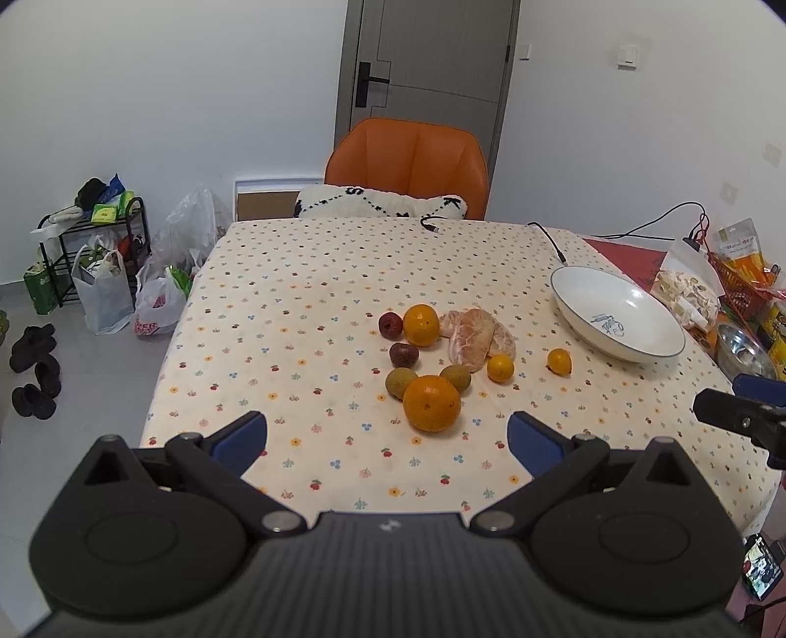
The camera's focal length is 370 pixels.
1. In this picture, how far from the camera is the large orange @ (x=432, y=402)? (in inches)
10.2 in
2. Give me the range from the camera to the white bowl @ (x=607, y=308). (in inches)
18.2 in
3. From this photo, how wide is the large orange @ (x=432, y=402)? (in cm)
4.3 cm
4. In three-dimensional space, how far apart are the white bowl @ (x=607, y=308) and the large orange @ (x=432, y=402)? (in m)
0.359 m
